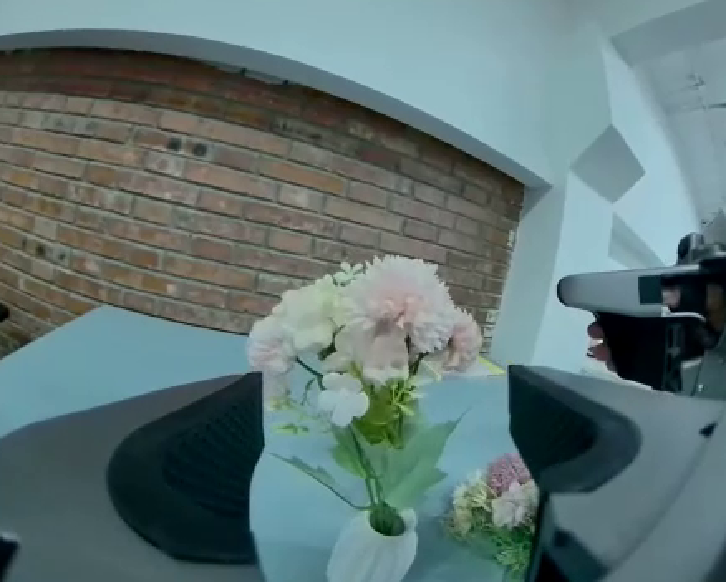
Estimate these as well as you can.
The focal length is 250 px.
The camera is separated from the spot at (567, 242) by 67.8 cm.
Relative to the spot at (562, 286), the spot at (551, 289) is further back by 53.7 cm.
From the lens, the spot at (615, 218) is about 83.3 cm away.
